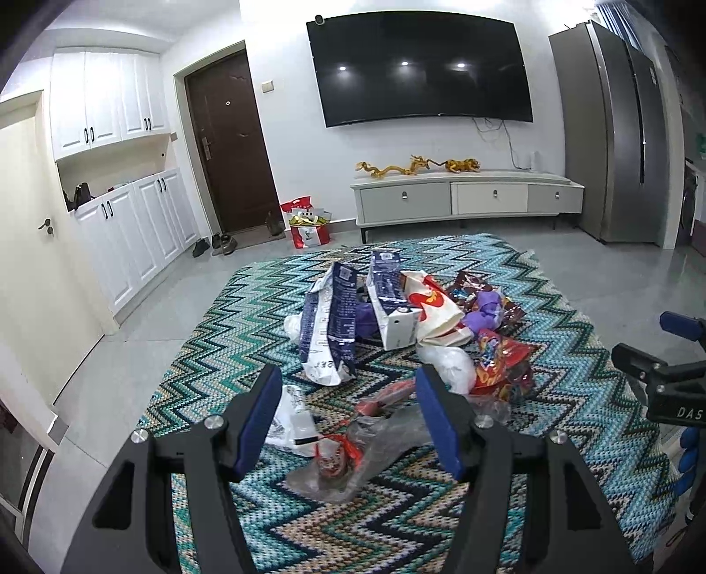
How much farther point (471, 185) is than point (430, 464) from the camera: 1.34 m.
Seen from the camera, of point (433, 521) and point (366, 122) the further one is point (366, 122).
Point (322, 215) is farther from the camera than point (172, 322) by 0.42 m.
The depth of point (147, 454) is 0.05 m.
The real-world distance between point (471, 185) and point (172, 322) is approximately 2.09 m.
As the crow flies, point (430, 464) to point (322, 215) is 1.83 m.
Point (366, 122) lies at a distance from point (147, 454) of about 2.00 m.
